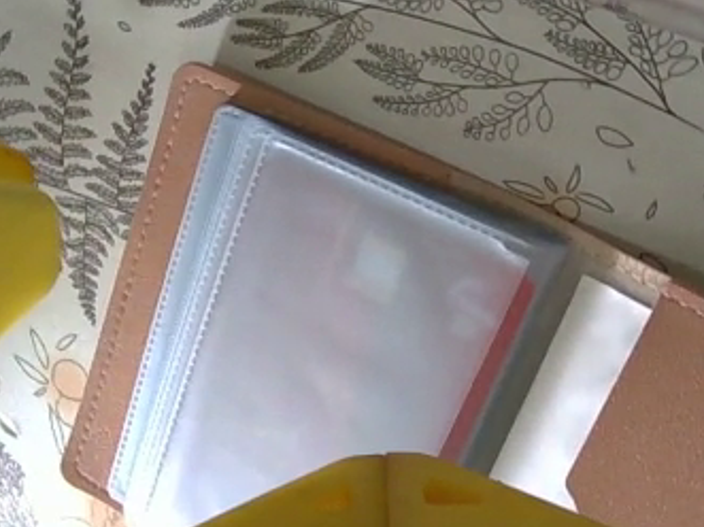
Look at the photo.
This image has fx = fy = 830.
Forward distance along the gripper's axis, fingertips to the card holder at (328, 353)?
Around 0.057 metres forward.
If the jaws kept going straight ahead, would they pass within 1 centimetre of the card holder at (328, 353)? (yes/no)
No.
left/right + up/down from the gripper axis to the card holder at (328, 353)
Move the gripper 0.010 metres left and 0.023 metres down.
